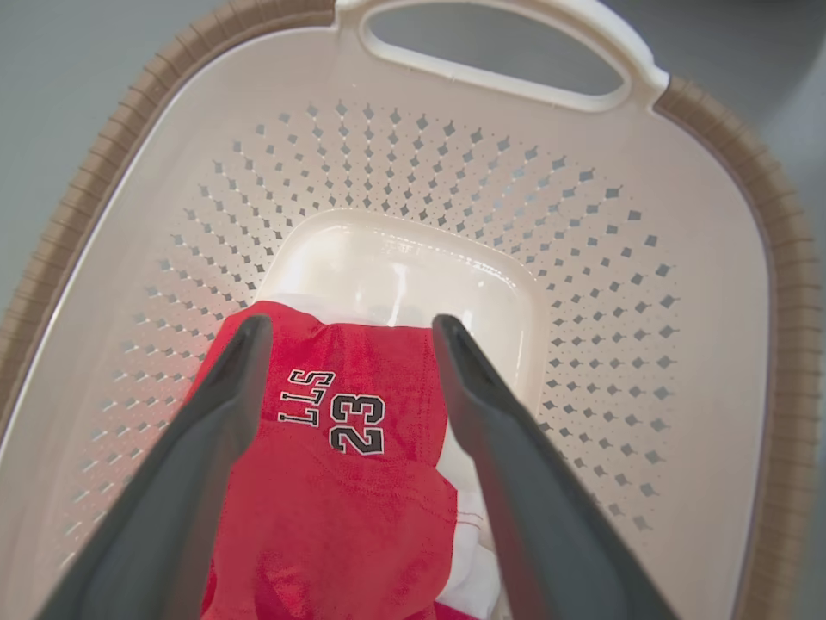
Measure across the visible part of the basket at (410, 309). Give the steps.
Physical span ≈ 24.5 cm
Endpoints: (7, 310), (819, 309)
Span in pixels = √((819 − 7)² + (310 − 309)²) = 812 px
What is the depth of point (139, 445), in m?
0.197
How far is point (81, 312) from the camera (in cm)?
15.2
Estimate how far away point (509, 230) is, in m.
0.220
